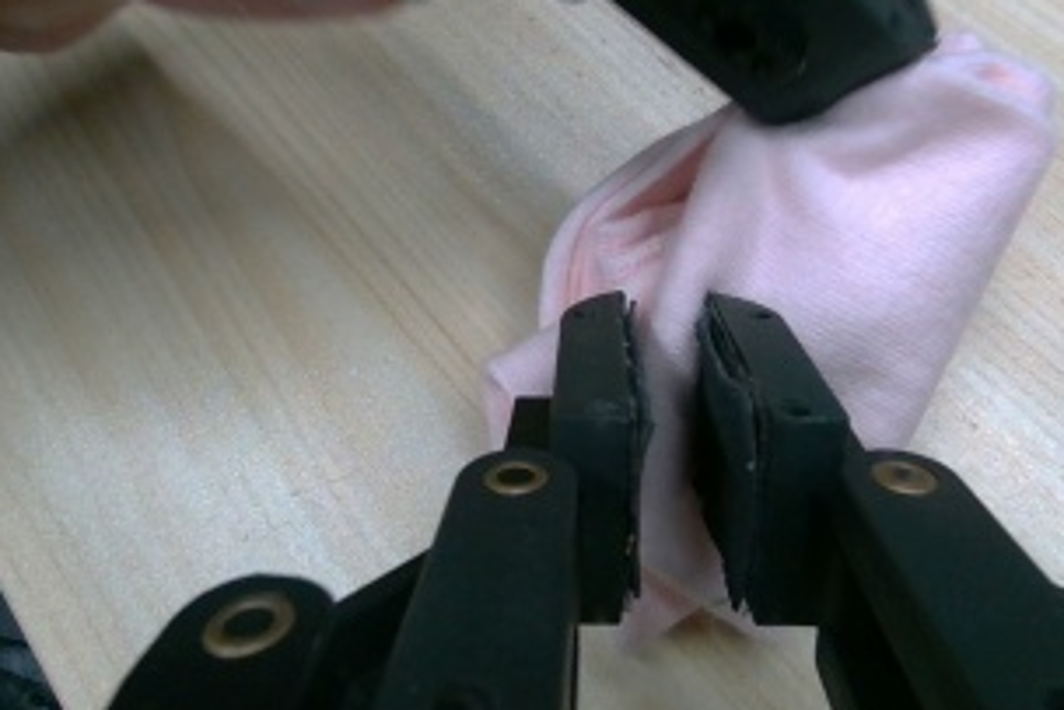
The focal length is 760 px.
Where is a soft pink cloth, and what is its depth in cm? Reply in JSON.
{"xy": [838, 218], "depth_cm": 8.9}
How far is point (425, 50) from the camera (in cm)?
15.4
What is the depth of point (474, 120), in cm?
14.7
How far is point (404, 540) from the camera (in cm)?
11.9
